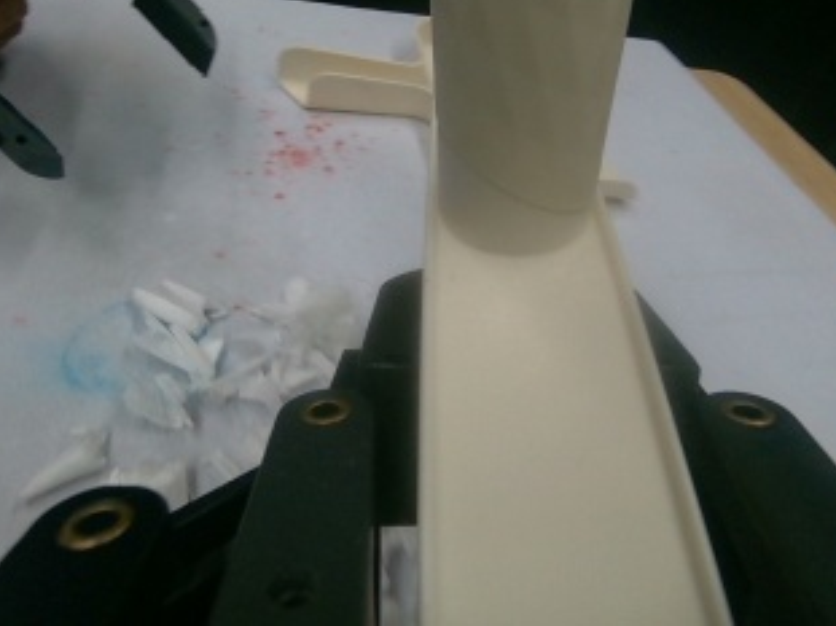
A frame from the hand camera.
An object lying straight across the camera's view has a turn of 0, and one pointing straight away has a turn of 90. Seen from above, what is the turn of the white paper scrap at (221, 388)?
approximately 52 deg
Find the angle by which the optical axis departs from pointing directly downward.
approximately 42 deg
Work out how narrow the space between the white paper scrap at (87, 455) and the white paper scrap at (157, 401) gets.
approximately 10 millimeters
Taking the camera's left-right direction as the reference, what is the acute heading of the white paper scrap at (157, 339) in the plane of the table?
approximately 37 deg
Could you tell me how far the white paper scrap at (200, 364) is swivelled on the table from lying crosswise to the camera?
approximately 57 deg
